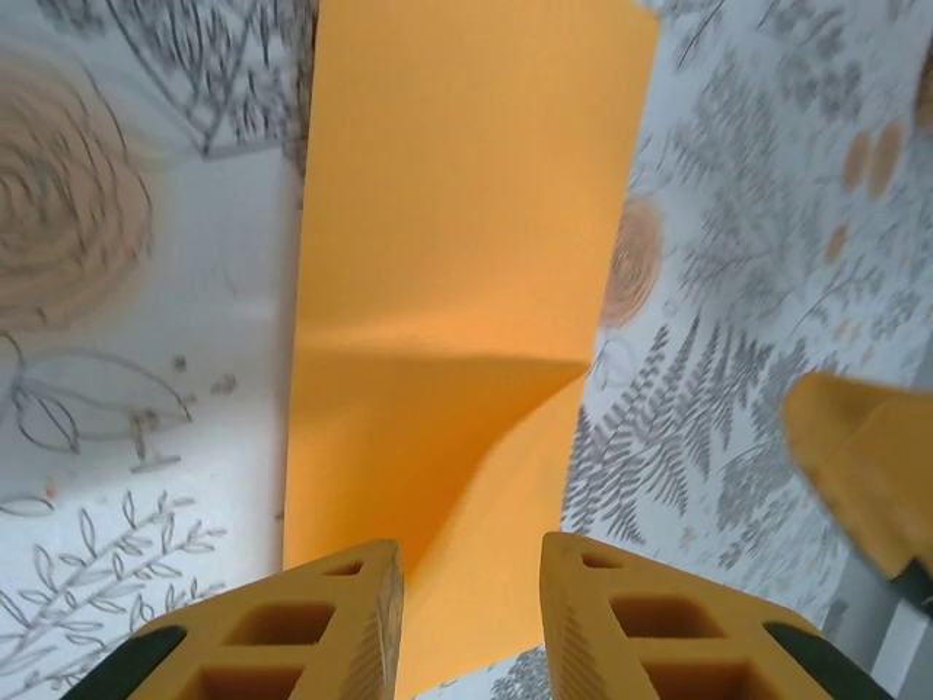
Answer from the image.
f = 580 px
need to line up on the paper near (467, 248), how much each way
Left by 1 mm and up by 36 mm

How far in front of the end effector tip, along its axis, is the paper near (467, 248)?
Roughly 59 mm

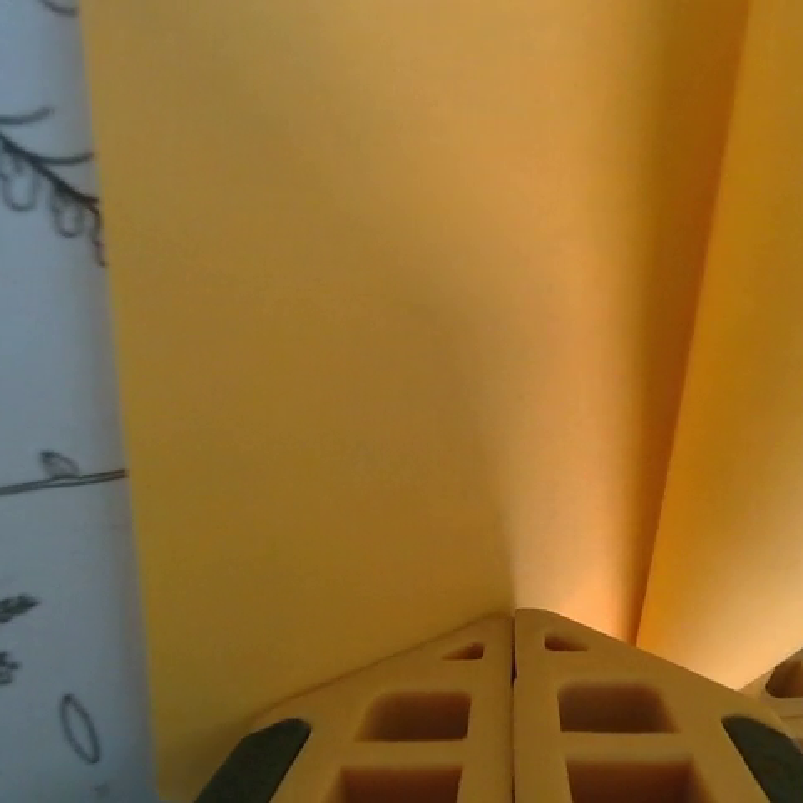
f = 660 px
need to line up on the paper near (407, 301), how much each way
Left by 11 mm and up by 53 mm

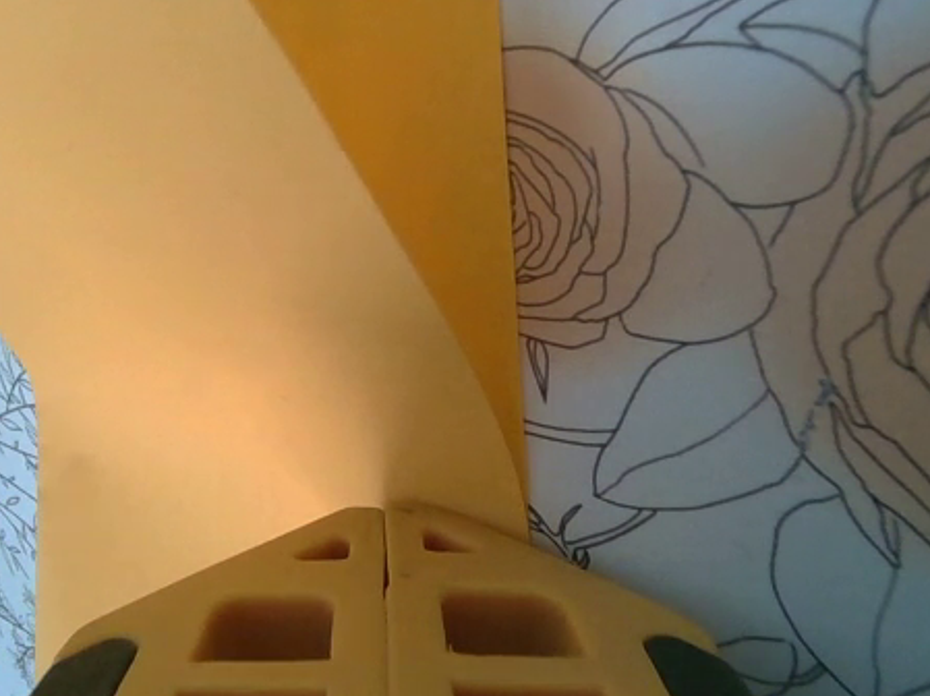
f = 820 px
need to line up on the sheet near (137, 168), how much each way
Left by 32 mm and up by 35 mm

